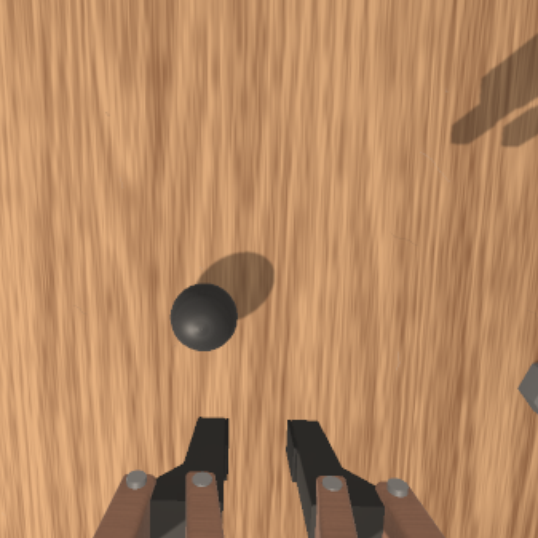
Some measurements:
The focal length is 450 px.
Q: Is the gripper lined up with the ball to within 1 centimetre?
1. Yes
2. No
A: 2.
Q: Is the gripper lined up with pixel (216, 254) to within 2 centimetres?
1. Yes
2. No
A: 2.
Q: if the hand moves 20 centimetres straight ahead, does it still fall short of the ball
1. Yes
2. No
A: 2.
